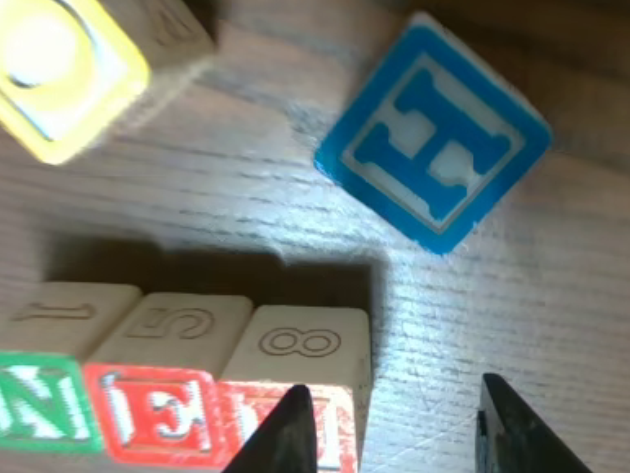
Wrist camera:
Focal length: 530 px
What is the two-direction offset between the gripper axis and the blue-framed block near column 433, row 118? Right: 0.8 centimeters, up: 5.2 centimeters.
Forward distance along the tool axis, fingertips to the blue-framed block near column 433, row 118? 1.5 centimeters.
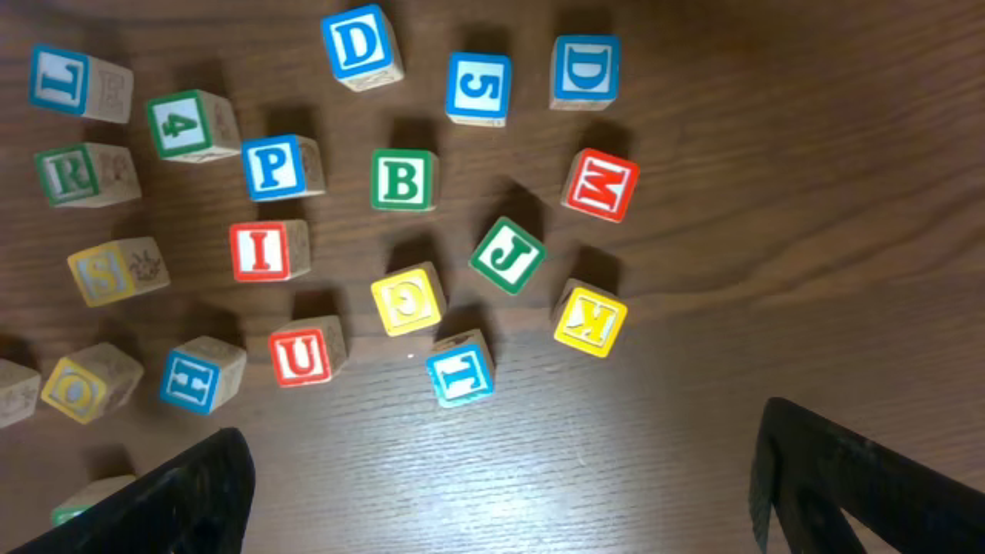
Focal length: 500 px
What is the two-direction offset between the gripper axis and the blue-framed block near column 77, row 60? Left: 20.9 centimeters, up: 6.6 centimeters.
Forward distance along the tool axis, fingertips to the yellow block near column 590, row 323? 15.5 centimeters.
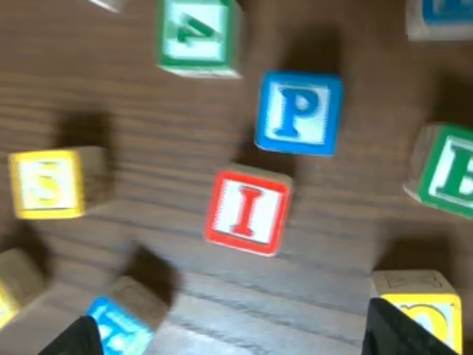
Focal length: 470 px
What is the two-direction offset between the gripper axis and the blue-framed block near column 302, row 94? Right: 3.1 centimeters, up: 2.5 centimeters.
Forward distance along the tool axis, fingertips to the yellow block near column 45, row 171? 11.7 centimeters.
